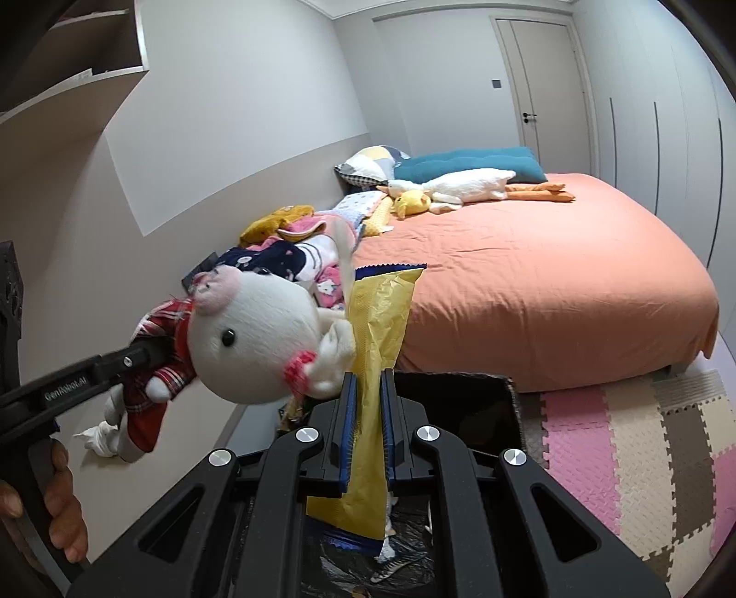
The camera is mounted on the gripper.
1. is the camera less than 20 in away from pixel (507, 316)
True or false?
false
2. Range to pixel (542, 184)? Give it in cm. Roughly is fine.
around 133 cm
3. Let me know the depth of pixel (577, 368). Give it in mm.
around 788 mm
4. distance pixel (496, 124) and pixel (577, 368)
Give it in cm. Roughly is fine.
around 256 cm
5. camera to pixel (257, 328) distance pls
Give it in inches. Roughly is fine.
around 5 in
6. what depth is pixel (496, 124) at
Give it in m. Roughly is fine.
around 2.19 m
